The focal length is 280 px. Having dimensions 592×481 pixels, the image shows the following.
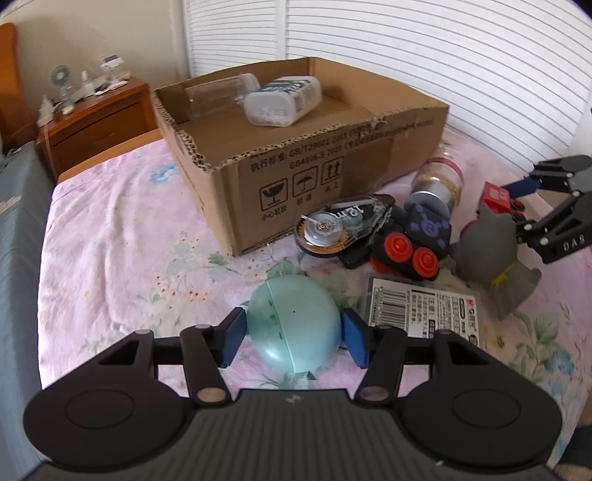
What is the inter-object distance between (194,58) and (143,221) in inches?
50.00

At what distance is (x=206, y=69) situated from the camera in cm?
102.8

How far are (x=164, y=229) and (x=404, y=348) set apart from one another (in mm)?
201

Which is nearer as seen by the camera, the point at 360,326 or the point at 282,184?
the point at 360,326

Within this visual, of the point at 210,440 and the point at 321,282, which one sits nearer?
the point at 210,440

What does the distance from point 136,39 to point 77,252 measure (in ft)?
4.256

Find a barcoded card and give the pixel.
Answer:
[421,310]

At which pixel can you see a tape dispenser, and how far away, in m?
(340, 225), 0.187 m

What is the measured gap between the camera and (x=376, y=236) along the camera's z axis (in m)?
0.169

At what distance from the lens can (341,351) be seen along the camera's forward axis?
0.152 metres

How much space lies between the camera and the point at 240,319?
0.437 feet

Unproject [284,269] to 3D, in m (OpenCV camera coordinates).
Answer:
(-0.006, 0.013, 0.187)

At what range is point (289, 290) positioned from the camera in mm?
146

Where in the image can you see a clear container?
(214, 94)

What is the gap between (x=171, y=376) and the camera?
0.454 ft

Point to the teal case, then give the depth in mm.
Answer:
(294,325), 134 mm

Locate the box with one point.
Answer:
(314, 177)

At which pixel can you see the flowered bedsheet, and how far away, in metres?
(111, 240), 0.204 metres

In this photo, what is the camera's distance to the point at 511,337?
14.7cm

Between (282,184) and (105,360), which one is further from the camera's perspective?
(282,184)

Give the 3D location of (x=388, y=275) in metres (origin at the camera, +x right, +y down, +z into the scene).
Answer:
(0.062, 0.016, 0.173)

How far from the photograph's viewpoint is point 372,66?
0.502 meters

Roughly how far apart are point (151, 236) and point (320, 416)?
203 mm
